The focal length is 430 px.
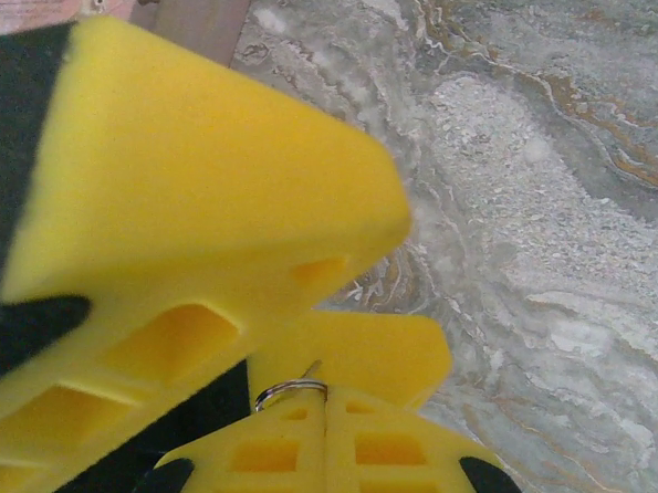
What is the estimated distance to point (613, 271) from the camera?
0.20 meters

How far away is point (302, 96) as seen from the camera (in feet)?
0.91

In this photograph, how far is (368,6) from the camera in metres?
0.27

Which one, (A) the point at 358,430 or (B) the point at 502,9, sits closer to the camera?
(A) the point at 358,430

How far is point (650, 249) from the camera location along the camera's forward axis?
0.19 meters

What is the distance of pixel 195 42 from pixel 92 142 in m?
0.28

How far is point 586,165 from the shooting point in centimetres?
20.8

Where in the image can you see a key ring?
(291,390)

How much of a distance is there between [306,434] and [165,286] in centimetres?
4.8

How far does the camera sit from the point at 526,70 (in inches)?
8.95

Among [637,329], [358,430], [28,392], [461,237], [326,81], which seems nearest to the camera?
[28,392]

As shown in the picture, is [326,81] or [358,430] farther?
[326,81]

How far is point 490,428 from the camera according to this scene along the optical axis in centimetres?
20.3

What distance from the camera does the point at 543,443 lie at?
194mm

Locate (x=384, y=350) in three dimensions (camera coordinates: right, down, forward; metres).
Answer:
(0.015, 0.029, 0.118)

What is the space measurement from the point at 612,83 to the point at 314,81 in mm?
164

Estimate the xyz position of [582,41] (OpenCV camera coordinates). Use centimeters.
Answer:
(12.8, -10.4, 21.9)

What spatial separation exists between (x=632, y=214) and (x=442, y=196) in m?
0.09
